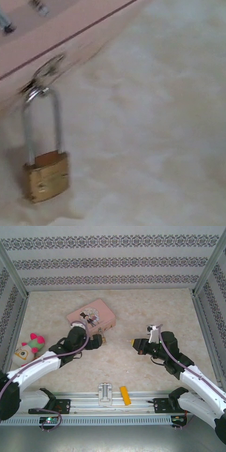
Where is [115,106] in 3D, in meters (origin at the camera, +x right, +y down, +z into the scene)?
(0.001, -0.005, 0.295)

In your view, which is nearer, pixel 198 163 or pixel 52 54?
pixel 52 54

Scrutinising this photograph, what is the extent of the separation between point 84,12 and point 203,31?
0.719ft

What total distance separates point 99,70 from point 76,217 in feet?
0.393

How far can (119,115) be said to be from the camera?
0.294m

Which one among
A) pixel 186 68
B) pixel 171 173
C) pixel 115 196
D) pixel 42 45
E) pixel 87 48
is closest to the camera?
pixel 42 45

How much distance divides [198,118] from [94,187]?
12.6cm

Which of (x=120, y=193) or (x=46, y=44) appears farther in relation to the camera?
(x=120, y=193)

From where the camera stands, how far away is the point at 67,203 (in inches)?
9.50

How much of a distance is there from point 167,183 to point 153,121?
0.051m

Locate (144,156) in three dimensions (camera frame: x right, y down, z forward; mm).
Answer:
(23, 33, 290)

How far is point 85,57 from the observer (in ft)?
0.880

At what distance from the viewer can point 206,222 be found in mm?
296

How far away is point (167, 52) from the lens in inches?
13.83

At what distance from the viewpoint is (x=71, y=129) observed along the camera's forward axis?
0.266 m

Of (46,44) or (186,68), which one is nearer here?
(46,44)

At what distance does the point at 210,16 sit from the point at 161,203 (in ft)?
0.707

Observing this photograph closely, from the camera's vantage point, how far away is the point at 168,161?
30.1 centimetres

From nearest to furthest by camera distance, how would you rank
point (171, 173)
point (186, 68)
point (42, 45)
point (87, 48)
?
point (42, 45) → point (87, 48) → point (171, 173) → point (186, 68)

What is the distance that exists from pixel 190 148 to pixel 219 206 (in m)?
0.051

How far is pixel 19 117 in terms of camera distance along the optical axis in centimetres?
24.8

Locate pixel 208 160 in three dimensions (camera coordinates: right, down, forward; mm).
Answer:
(78, 40, 323)

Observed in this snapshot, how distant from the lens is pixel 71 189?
0.247 metres
